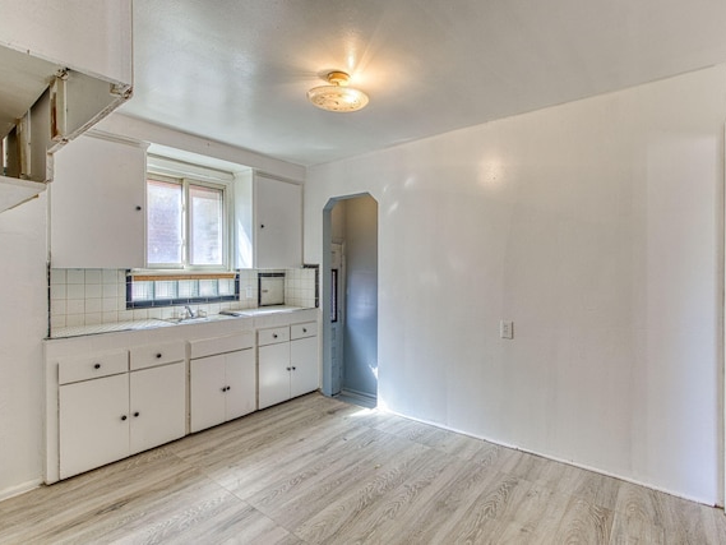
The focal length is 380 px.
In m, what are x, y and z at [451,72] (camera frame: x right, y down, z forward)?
(0.49, -1.13, 2.16)

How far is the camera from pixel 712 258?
2.15 meters

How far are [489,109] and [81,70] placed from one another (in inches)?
99.0

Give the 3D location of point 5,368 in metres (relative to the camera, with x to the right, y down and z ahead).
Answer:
(-2.12, 0.57, 2.20)

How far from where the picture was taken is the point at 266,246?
382 centimetres

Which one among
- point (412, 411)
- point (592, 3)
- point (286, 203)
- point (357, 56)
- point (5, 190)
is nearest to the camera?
point (5, 190)

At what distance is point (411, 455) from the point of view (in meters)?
2.75

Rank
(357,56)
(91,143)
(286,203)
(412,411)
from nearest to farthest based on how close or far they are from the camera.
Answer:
(357,56), (91,143), (412,411), (286,203)

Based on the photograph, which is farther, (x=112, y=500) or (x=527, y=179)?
(x=527, y=179)

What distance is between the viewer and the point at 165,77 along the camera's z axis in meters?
2.17

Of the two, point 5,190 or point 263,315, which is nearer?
point 5,190

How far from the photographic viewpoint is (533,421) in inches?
108

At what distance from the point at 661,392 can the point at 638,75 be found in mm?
1843

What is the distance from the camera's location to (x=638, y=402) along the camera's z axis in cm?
235

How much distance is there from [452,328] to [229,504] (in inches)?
77.6

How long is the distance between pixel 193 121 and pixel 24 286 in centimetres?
157

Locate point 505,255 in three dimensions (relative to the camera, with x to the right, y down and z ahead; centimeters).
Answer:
(105, -12, 284)

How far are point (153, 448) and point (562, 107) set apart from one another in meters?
3.77

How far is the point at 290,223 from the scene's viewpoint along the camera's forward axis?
4.08m

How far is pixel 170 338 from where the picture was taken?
290cm

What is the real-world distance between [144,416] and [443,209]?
2768 millimetres

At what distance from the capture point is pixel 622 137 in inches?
94.3

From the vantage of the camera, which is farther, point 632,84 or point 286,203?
point 286,203
